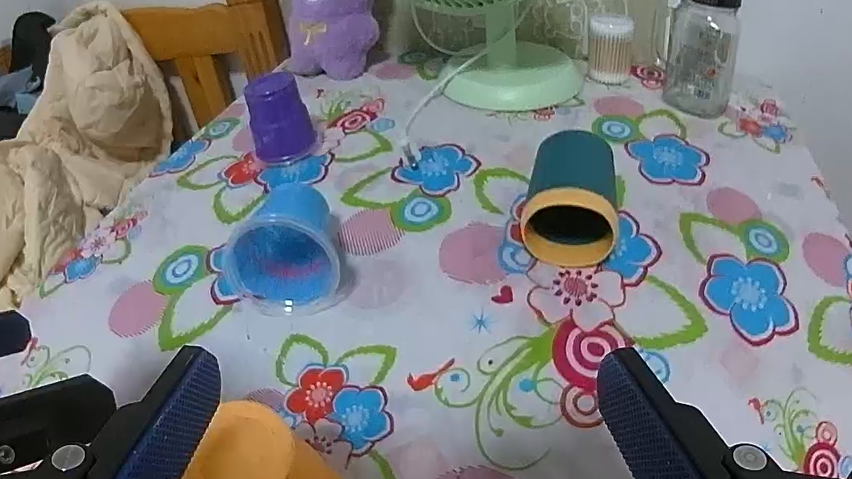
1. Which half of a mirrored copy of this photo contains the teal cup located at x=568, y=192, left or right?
left
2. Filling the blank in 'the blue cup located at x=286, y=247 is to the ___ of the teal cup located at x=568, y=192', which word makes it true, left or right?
left
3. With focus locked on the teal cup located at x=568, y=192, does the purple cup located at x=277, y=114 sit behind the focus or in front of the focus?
behind the focus
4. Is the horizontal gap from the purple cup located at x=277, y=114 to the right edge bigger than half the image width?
yes
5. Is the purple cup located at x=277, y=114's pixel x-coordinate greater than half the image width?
no
